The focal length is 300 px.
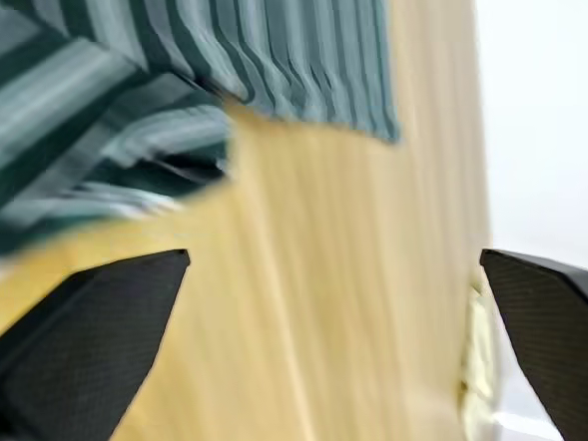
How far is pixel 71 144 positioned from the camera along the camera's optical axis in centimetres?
10.0

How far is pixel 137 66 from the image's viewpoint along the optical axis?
0.384ft

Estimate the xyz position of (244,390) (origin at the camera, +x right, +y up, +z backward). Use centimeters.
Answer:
(-2.9, -9.8, -17.1)

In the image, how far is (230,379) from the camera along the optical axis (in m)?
0.164

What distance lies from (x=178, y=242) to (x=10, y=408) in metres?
0.102

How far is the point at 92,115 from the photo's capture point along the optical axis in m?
0.104

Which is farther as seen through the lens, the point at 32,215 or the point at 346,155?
the point at 346,155

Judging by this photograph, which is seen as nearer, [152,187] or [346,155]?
[152,187]

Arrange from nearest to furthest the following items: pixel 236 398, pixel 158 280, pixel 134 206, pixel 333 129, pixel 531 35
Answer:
pixel 158 280, pixel 134 206, pixel 236 398, pixel 333 129, pixel 531 35

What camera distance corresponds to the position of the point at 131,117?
0.107m

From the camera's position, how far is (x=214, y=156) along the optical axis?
0.403ft

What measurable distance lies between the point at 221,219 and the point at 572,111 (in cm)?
68.8

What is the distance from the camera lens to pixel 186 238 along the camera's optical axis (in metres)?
0.148

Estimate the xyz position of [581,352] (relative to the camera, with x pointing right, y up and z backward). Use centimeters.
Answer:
(6.0, -2.8, -5.9)

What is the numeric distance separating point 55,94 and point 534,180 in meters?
0.743

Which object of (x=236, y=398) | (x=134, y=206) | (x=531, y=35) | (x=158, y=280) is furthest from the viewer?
(x=531, y=35)

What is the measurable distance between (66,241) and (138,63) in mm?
71

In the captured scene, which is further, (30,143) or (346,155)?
(346,155)

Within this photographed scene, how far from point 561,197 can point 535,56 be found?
0.268m

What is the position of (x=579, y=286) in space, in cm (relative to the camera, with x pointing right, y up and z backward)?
(6.1, -1.4, -6.1)

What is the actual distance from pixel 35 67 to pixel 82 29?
22 millimetres

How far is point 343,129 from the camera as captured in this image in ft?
0.844

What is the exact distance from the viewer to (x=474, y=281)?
0.622 meters
